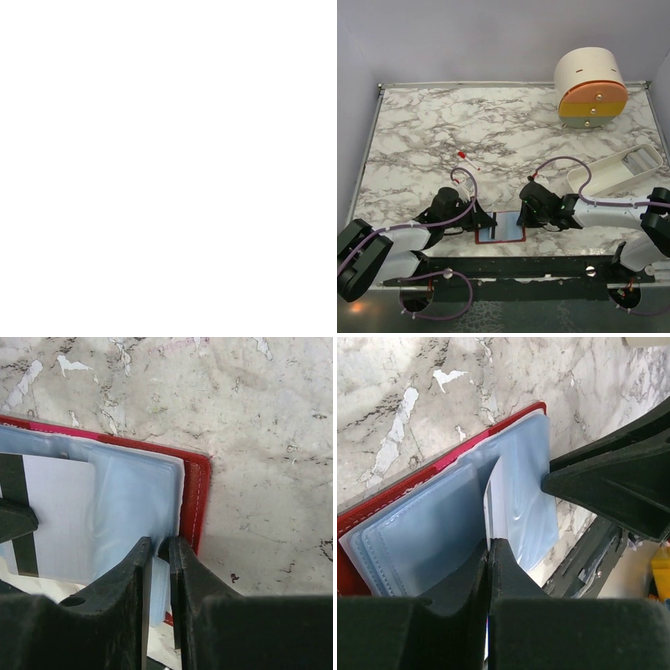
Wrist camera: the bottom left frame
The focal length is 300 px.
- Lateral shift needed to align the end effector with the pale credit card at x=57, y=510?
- 5.8 cm left.
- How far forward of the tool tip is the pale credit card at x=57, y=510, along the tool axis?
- 2.2 cm.
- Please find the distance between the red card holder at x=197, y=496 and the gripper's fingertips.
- 3.0 cm.
